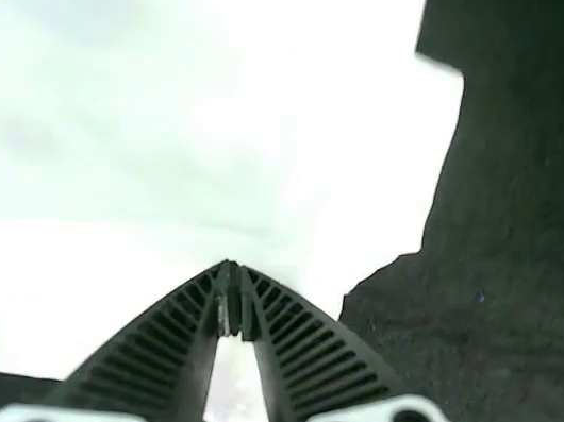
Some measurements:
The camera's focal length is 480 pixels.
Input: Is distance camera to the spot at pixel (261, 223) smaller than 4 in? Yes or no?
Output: no
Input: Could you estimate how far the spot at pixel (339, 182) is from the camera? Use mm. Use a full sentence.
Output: From the viewpoint of this photo, the spot at pixel (339, 182) is 152 mm away.
